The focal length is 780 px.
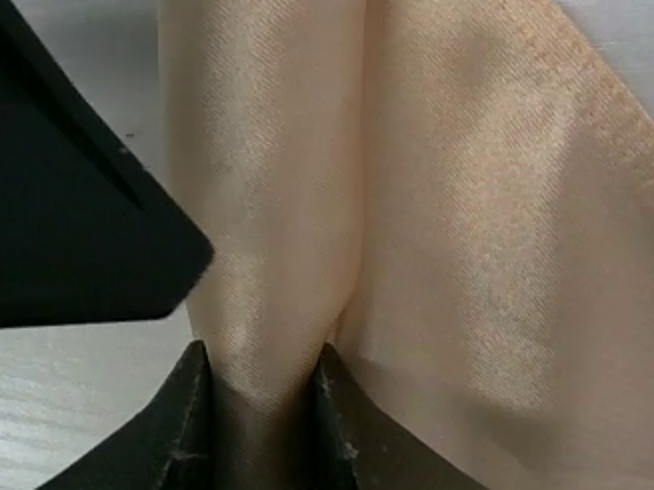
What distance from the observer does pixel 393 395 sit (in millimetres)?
147

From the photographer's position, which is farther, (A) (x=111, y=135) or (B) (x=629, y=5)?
(B) (x=629, y=5)

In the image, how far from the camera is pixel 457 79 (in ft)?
0.435

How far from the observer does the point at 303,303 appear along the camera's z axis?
0.441 feet

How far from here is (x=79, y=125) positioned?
8.8 centimetres

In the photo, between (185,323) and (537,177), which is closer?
(537,177)

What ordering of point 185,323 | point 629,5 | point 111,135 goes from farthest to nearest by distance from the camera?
point 185,323 > point 629,5 > point 111,135

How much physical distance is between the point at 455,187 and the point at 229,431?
5.8cm

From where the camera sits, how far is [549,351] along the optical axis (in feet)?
0.447

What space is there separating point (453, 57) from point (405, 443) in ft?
0.215

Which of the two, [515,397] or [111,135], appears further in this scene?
[515,397]

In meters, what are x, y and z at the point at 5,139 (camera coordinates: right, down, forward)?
(-0.036, -0.012, 0.084)

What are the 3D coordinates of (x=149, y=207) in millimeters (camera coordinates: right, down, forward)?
(-22, -5, 95)

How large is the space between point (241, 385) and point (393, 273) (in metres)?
0.034

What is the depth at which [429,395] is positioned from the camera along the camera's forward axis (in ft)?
0.476

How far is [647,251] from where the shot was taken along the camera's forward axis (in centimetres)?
12.8

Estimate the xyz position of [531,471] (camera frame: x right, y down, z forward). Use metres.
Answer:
(0.036, 0.040, 0.141)

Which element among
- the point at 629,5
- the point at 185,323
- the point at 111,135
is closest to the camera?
the point at 111,135

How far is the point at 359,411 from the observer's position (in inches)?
4.51

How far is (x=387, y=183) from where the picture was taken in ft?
0.459

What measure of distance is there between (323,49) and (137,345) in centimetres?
7.6

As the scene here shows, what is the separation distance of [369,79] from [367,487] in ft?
0.247
